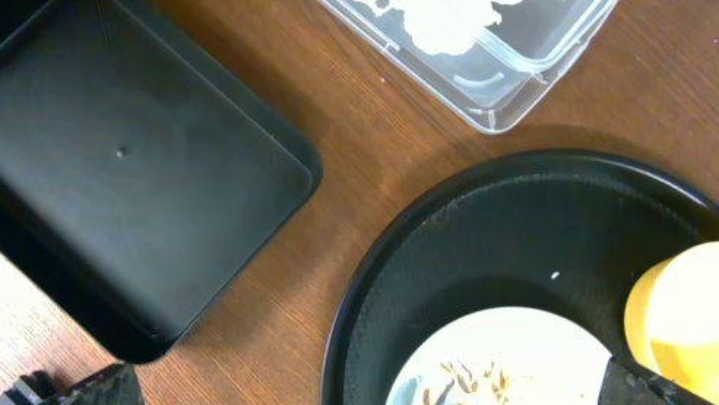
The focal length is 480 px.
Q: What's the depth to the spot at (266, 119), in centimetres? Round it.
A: I'd say 35 cm.
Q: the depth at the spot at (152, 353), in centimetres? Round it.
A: Maybe 32 cm.
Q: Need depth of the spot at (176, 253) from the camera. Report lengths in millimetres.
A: Roughly 347 mm.
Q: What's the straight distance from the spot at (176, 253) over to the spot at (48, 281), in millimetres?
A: Just about 82 mm.
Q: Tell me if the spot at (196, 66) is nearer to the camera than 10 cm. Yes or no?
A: no
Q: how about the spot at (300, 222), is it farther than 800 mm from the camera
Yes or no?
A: no
